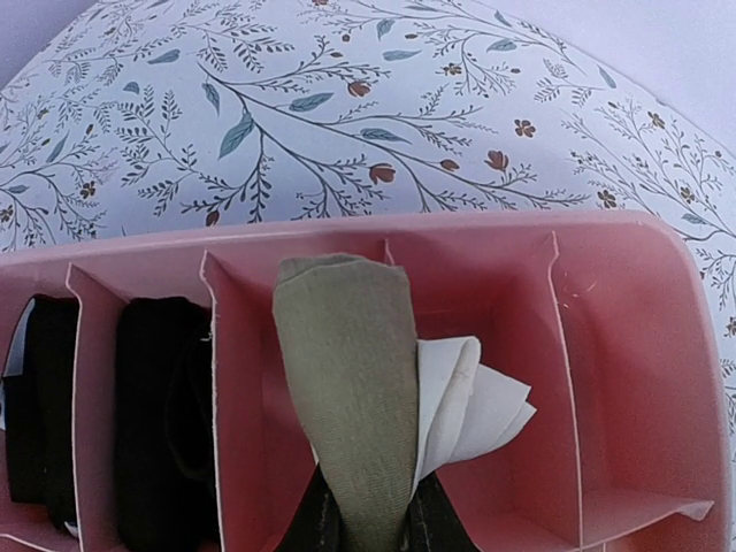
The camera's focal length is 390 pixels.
the spot at (373, 376) depth (from camera): 0.077 metres
viewer distance to the spot at (50, 110): 0.250 metres
the spot at (299, 386) distance from viewpoint: 0.080 metres
the spot at (595, 419)/the spot at (656, 319) farther from lens: the spot at (595, 419)
spatial distance the spot at (656, 319) to the spot at (595, 419): 0.068 metres
3D distance between the spot at (683, 326) and the spot at (537, 139): 0.163 metres
lens-to-spot at (537, 139) distance: 0.239 metres
the spot at (683, 326) observed depth: 0.120 metres
